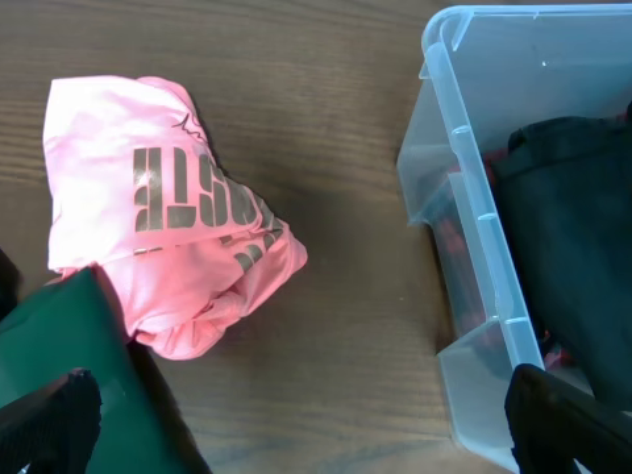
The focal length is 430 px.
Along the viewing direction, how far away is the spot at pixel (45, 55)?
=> Roughly 37.3 centimeters from the viewpoint.
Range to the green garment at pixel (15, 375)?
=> About 23.8 centimeters from the camera.
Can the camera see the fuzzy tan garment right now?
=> No.
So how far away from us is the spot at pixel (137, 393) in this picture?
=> Around 25.8 centimeters.
